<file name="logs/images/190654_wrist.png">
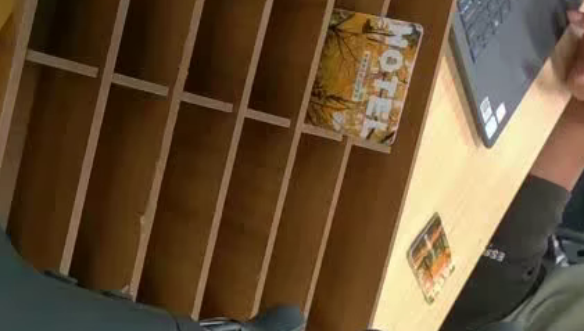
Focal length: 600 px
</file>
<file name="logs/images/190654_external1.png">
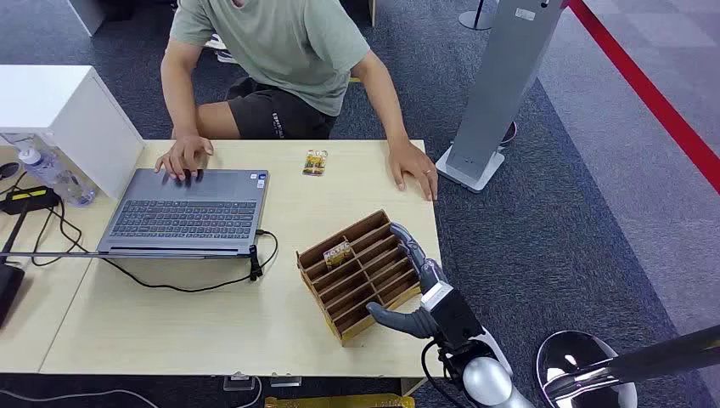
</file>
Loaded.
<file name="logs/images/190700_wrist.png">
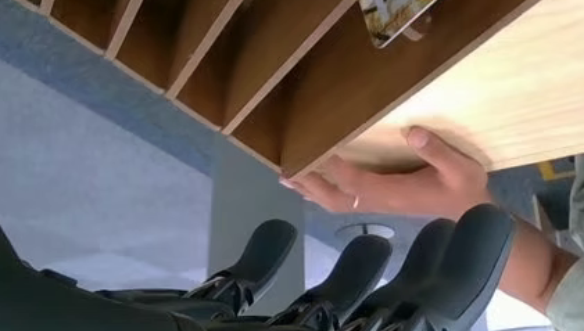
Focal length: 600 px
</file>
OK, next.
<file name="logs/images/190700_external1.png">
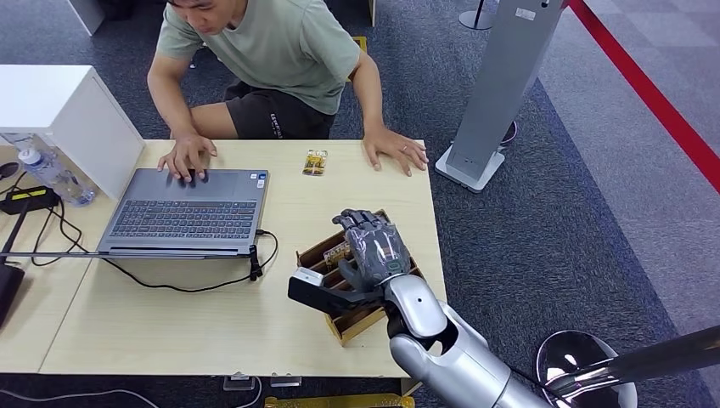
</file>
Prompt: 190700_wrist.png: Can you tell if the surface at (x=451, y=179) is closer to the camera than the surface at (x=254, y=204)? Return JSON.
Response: {"answer": true}

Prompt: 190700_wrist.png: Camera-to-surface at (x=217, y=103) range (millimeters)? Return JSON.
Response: {"answer_mm": 252}

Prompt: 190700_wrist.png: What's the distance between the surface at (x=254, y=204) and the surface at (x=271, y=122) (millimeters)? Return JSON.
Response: {"answer_mm": 1166}

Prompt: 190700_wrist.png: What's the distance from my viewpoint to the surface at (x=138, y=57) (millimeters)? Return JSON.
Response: {"answer_mm": 238}

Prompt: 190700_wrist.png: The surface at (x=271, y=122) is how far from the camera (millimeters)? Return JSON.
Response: {"answer_mm": 263}

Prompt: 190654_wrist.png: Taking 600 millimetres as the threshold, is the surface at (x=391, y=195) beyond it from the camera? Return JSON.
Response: {"answer": false}

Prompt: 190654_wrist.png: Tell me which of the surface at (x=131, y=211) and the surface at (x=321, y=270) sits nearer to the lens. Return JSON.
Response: {"answer": "surface at (x=131, y=211)"}

